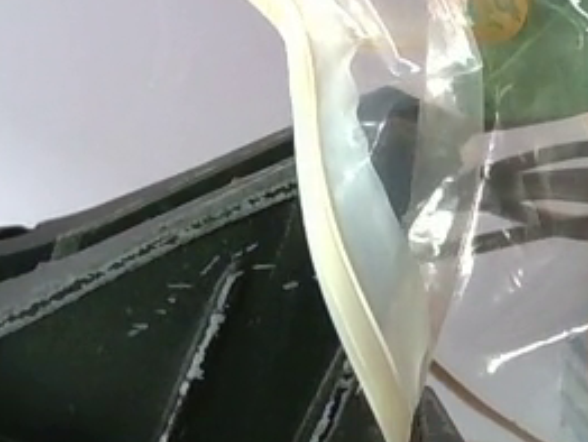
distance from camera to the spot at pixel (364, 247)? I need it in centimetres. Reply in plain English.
The spot at pixel (364, 247) lies at roughly 12.7 centimetres from the camera.
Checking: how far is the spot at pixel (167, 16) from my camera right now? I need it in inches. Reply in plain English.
From the lens, the spot at pixel (167, 16) is about 22.2 inches away.
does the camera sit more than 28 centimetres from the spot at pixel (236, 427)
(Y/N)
N
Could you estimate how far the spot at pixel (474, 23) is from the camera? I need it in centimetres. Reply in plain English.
From the viewpoint of this photo, the spot at pixel (474, 23) is 14.0 centimetres away.
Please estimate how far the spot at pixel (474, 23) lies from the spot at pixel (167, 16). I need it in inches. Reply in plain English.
The spot at pixel (474, 23) and the spot at pixel (167, 16) are 17.6 inches apart.
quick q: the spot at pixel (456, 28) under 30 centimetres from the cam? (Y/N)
Y
